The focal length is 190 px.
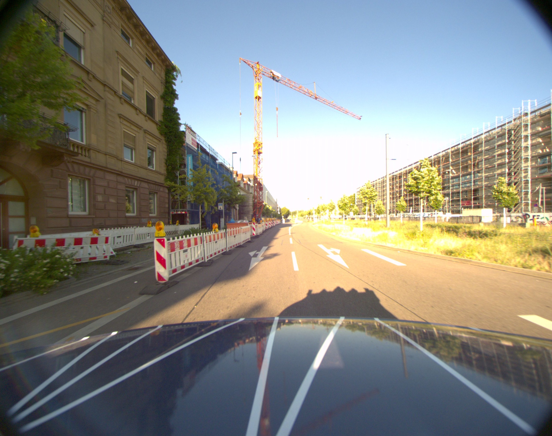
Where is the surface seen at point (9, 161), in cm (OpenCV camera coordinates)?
(-985, -214, 713)

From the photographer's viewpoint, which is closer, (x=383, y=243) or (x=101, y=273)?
(x=101, y=273)

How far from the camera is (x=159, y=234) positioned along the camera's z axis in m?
12.5

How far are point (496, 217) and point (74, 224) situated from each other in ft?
203

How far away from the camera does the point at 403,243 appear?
30.7ft

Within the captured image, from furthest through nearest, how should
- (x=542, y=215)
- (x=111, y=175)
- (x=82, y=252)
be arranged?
(x=542, y=215) → (x=111, y=175) → (x=82, y=252)

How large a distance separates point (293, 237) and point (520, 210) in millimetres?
51031

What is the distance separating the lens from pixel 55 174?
856 centimetres

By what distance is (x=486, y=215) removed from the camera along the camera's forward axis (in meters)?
39.4

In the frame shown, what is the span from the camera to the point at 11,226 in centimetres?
773

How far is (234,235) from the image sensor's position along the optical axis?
976 cm

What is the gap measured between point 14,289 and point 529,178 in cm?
6052

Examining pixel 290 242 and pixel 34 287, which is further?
pixel 290 242

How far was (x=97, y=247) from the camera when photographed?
6.88 m

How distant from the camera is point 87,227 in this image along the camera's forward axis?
32.4ft

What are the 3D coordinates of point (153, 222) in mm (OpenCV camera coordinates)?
(-9473, 193, 14829)

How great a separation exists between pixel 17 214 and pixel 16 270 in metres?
6.58

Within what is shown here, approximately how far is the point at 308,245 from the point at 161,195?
1290 centimetres

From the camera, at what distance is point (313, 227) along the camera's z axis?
28.9 m

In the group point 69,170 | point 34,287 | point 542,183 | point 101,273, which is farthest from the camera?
point 542,183

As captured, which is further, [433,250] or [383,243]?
[383,243]

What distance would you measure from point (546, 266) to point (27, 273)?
498 inches

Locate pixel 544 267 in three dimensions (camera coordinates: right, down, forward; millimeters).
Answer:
(6808, 1217, 4940)
